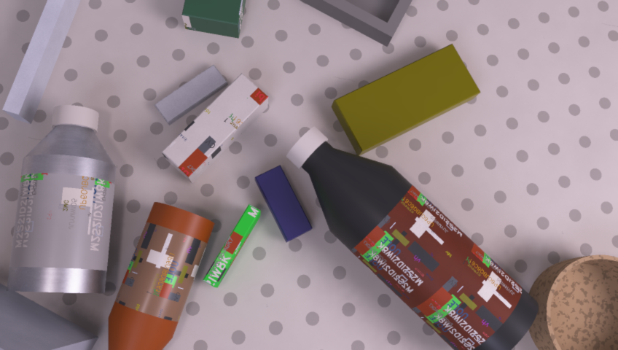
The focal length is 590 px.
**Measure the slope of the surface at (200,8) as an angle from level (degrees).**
0°.

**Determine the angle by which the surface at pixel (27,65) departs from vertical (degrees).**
90°.

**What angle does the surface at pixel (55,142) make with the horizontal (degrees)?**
36°.

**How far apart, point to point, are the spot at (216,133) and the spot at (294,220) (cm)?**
8.5 cm.

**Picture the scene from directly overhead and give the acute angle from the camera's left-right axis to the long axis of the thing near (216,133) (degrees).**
48°.

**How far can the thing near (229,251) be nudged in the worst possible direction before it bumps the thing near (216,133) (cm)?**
4.5 cm.

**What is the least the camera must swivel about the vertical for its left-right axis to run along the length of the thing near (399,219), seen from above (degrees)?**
43°.

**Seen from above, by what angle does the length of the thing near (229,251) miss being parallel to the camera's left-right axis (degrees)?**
60°.

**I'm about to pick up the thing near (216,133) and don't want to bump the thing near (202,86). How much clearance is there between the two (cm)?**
0.8 cm.

